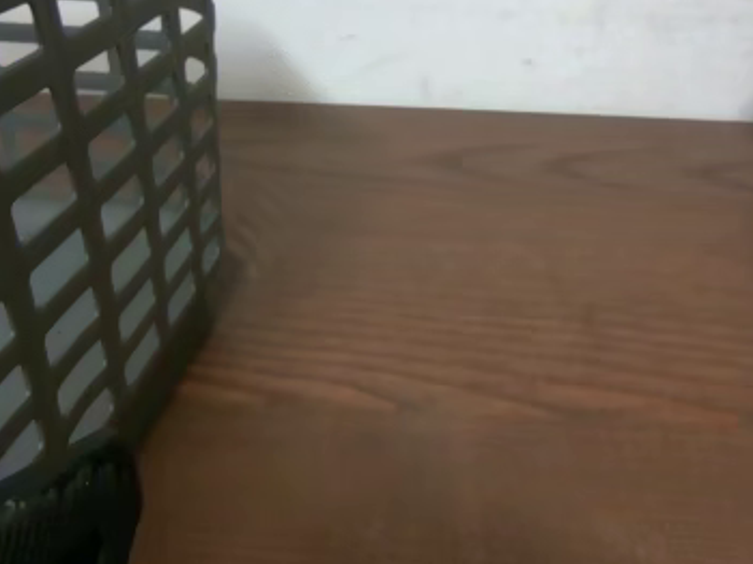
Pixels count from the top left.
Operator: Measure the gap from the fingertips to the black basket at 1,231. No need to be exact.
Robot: Estimated at 6 inches.
